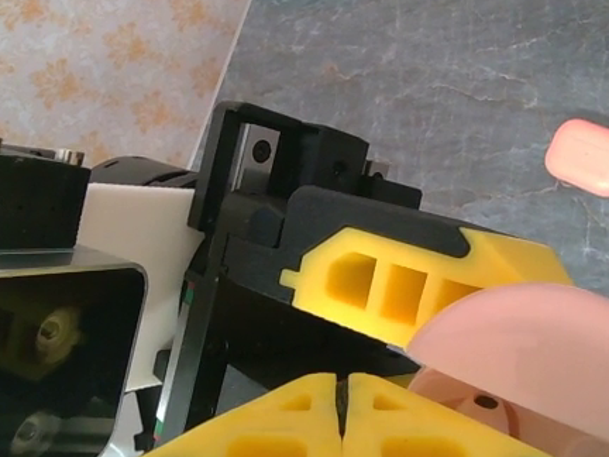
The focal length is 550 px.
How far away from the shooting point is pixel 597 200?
0.375 m

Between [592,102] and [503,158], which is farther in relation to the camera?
[503,158]

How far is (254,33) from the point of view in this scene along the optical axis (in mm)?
659

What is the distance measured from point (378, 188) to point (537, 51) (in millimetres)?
323

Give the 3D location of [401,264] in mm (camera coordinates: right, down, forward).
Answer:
(19, 7, 106)

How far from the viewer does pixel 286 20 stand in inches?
24.46

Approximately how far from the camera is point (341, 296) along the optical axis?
0.382 ft

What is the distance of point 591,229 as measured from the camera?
1.233 feet

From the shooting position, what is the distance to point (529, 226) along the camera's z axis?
40.7cm

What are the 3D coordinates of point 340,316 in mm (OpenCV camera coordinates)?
(8, 18, 114)

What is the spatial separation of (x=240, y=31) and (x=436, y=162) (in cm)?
34.1

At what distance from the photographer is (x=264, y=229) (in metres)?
0.127

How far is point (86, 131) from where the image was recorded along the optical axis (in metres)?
0.690

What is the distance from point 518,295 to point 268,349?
86 millimetres

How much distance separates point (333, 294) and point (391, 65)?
438 mm

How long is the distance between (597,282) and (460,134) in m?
0.162

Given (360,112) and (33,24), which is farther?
(33,24)

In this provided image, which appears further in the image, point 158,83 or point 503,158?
point 158,83

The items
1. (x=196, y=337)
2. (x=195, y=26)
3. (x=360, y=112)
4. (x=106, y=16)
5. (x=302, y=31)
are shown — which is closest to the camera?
(x=196, y=337)

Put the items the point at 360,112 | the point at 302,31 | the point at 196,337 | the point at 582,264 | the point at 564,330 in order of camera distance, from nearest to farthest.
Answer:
the point at 564,330 < the point at 196,337 < the point at 582,264 < the point at 360,112 < the point at 302,31

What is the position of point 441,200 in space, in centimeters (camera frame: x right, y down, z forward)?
(11.7, -2.3, 46.1)

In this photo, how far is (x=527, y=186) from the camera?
0.410 metres
